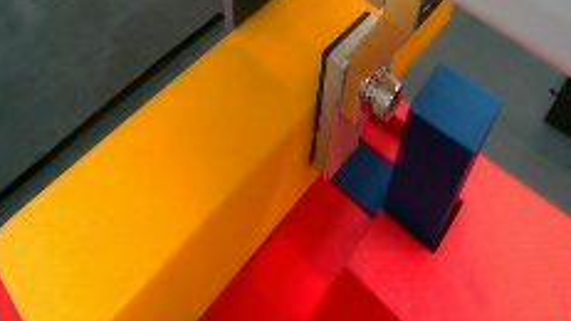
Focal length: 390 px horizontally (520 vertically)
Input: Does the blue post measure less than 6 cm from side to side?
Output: Yes.
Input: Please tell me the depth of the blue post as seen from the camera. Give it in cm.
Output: 16.6 cm.
